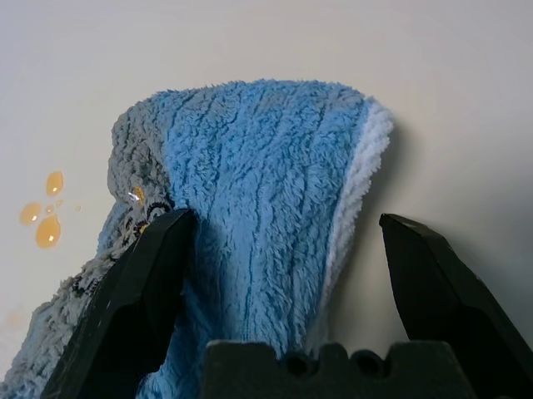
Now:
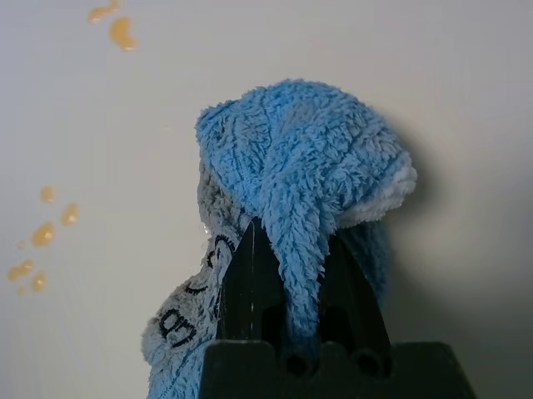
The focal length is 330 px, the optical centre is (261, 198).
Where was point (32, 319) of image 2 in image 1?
out of view
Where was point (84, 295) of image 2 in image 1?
out of view
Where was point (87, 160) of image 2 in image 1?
out of view
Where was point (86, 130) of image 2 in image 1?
out of view
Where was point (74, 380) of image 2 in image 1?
out of view
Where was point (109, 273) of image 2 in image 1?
out of view
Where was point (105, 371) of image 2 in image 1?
out of view
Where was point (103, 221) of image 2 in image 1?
out of view
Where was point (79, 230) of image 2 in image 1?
out of view
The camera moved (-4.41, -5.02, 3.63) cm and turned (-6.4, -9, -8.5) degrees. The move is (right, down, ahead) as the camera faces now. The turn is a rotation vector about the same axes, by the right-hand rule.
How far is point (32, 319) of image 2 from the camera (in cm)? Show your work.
Same point in image 1: out of view, so can't triangulate
Depth by eye: about 19.6 cm
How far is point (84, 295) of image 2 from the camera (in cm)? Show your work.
Same point in image 1: out of view, so can't triangulate
Depth by eye: about 18.4 cm
